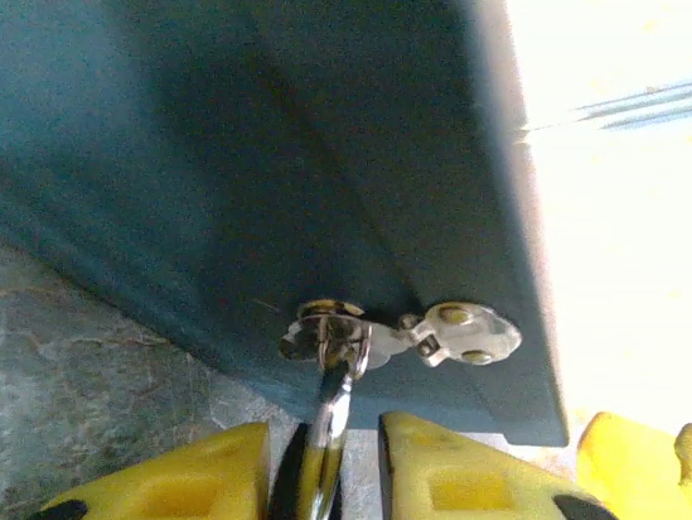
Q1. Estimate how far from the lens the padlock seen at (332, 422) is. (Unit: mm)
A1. The padlock seen at (332, 422) sits about 81 mm away.

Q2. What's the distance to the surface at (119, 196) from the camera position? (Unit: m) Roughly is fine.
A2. About 0.07 m from the camera.

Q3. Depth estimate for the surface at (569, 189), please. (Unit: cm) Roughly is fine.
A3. Roughly 74 cm.

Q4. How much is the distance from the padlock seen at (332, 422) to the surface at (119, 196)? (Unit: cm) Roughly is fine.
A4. 5 cm or so.

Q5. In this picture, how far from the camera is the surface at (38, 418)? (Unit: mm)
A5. Maybe 76 mm.

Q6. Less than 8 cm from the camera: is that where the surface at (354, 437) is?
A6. No

